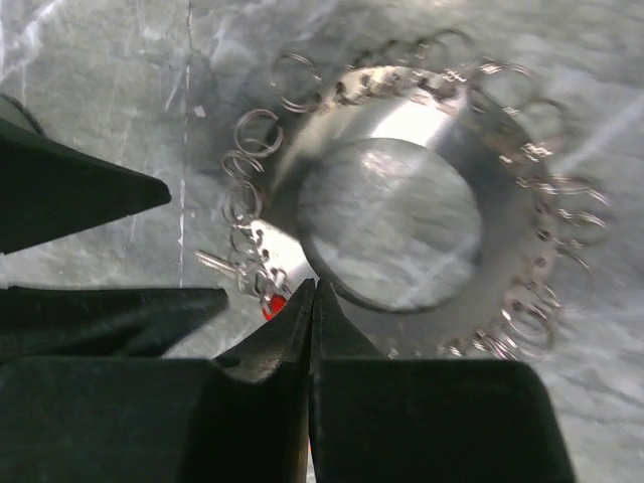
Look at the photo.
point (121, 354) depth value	0.133 m
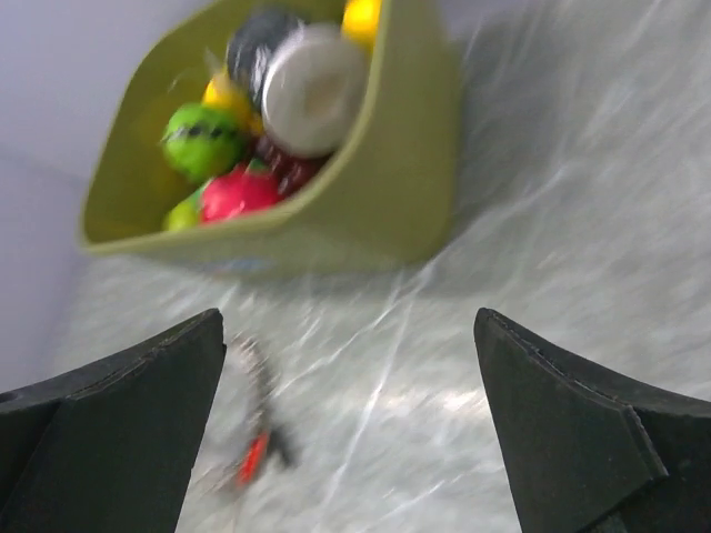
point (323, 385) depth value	0.413 m
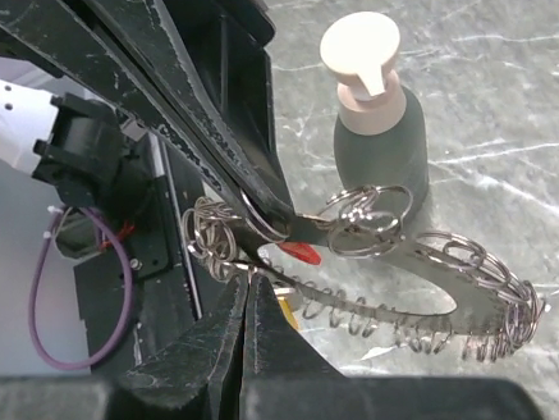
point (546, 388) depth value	0.378 m
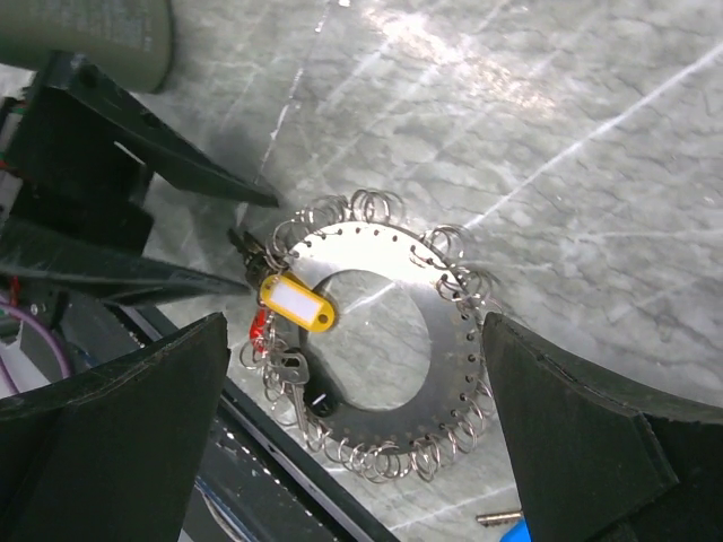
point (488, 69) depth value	0.211 m
